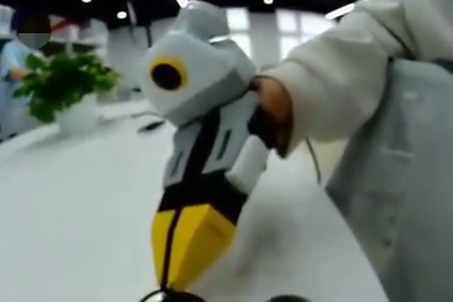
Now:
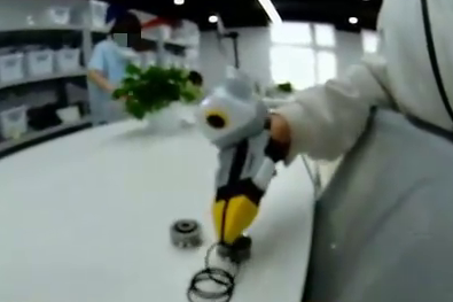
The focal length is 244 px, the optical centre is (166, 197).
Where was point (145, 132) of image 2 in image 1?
[56, 138]
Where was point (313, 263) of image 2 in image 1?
hidden
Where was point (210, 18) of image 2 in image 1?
[119, 15]
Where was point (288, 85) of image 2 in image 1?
hidden
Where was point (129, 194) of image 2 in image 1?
[38, 238]
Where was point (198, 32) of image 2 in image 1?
[107, 31]
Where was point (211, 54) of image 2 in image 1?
[122, 48]
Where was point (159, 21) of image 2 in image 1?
[67, 22]
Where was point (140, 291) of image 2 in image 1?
out of view
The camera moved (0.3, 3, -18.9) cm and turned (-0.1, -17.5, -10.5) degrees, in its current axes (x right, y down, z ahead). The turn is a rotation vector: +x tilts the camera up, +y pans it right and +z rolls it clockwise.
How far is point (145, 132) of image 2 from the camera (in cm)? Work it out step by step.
Match in image 1: (56, 138)
Lens distortion: too large to triangulate
Depth by eye ≈ 104.0 cm
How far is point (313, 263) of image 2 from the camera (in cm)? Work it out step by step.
Match in image 1: hidden, so can't triangulate
Depth by eye ≈ 28.8 cm
